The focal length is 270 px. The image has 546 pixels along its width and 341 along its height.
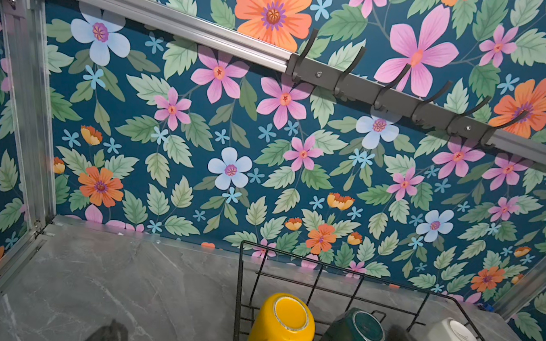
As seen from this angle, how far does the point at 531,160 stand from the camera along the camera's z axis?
0.616 m

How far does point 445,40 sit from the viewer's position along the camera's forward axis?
1.600 ft

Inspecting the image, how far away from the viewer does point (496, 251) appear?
0.726m

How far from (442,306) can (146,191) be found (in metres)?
0.776

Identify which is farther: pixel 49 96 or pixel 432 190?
pixel 432 190

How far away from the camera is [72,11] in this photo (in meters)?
0.405

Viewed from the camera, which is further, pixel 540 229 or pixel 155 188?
pixel 540 229

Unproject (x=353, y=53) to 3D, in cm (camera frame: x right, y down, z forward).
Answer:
(13.2, -18.2, 47.9)

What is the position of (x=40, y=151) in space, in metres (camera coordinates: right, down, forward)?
(-0.428, -0.033, 0.466)

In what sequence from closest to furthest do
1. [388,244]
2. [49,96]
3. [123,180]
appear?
[49,96] → [123,180] → [388,244]

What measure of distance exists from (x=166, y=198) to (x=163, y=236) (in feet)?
0.316

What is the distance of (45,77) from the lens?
0.437 m

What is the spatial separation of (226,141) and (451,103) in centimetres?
42.6

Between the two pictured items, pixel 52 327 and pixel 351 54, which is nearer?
pixel 52 327

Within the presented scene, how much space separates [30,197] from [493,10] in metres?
0.870

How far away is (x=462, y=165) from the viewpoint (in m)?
0.606

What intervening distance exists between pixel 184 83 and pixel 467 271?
0.825 metres

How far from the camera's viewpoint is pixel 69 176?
0.512m

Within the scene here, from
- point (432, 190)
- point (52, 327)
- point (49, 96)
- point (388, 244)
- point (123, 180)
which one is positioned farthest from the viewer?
point (388, 244)

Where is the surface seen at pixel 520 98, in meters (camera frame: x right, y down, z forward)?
(0.455, -0.121, 0.550)

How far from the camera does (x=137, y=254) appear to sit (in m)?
0.508

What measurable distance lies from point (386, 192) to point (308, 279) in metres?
0.251

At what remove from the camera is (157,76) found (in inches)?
18.02
